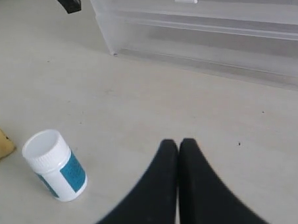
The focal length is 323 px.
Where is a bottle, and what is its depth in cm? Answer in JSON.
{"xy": [55, 166], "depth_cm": 29.6}
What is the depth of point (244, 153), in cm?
32.5
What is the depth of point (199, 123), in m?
0.372
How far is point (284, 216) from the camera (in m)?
0.266
